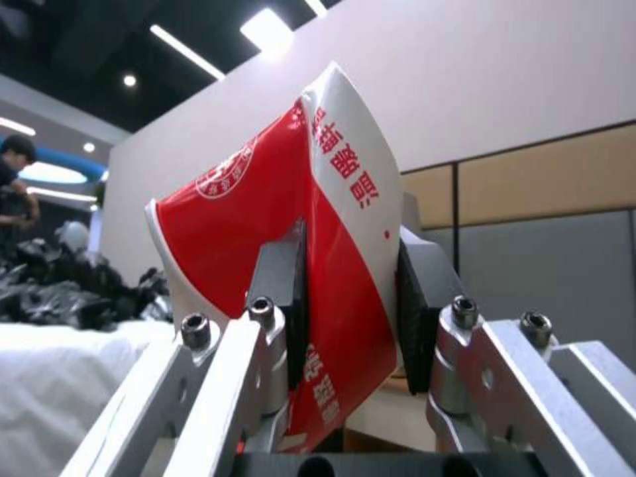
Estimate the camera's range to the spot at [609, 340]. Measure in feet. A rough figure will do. 3 feet
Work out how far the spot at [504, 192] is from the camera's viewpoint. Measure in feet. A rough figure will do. 4 feet
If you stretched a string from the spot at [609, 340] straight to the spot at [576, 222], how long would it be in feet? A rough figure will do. 1 foot
